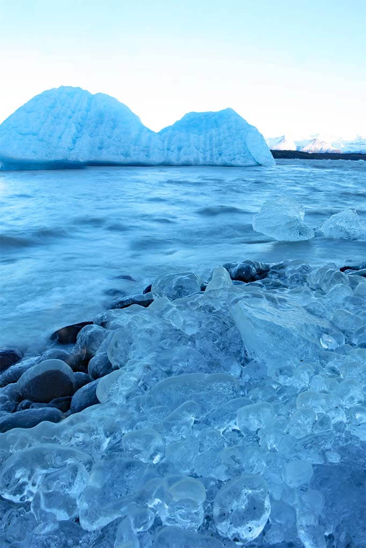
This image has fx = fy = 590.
Please identify which of the ice chunk seen at (277, 328) and pixel (264, 418) is nearest the camera.
[1] the ice chunk seen at (277, 328)
[2] pixel (264, 418)
-> 2
Please identify which of the iceberg seen at (283, 220) and the black rock seen at (46, 381) is nearest the camera.
[1] the black rock
[2] the iceberg
-> 1
Please identify which of pixel (109, 383) and pixel (339, 467) is nearest the camera.
[1] pixel (339, 467)
[2] pixel (109, 383)
-> 1
Is pixel (147, 455) nearer than 2 m to the camera or not?
[1] Yes
[2] No
-> 1
Give the 3D distance separating the ice chunk seen at (277, 328) and the iceberg seen at (283, 220).
[1] 2.25 m
[2] 3.44 m
-> 1
Work out how far the black rock seen at (46, 381) is from pixel (339, 467).
[1] 1.77 m
[2] 0.84 m
-> 2
